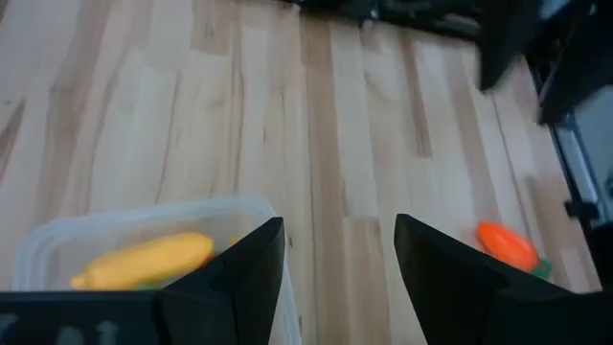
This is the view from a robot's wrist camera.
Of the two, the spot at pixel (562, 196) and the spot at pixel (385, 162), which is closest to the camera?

The spot at pixel (385, 162) is nearer.

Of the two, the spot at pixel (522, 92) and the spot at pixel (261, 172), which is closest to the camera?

The spot at pixel (261, 172) is nearer.

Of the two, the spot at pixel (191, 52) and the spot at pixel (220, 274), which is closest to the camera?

The spot at pixel (220, 274) is nearer.

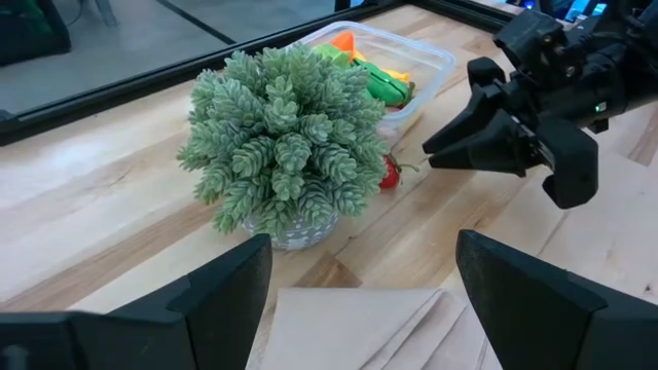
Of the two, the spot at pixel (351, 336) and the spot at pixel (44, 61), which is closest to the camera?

The spot at pixel (351, 336) is nearer.

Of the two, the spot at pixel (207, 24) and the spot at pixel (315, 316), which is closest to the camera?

The spot at pixel (315, 316) is nearer.

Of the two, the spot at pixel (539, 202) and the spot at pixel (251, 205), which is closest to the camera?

The spot at pixel (251, 205) is nearer.

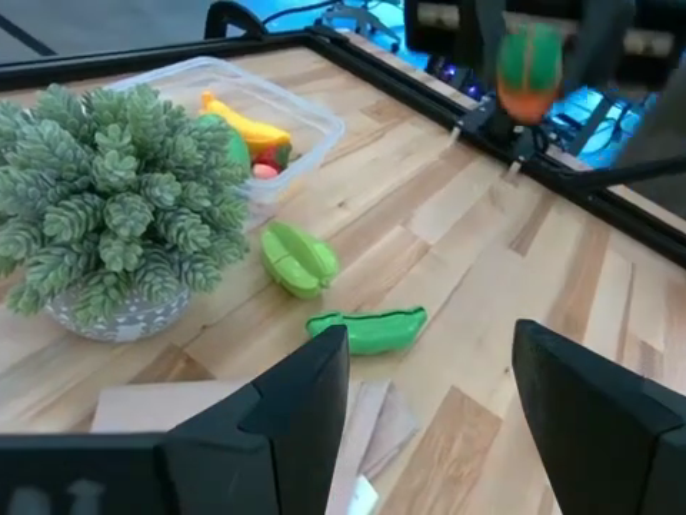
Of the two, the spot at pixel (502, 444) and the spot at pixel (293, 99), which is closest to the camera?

The spot at pixel (502, 444) is nearer.

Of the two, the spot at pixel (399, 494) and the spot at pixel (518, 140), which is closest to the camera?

The spot at pixel (399, 494) is nearer.

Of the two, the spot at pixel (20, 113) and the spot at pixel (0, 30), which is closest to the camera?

The spot at pixel (20, 113) is nearer.

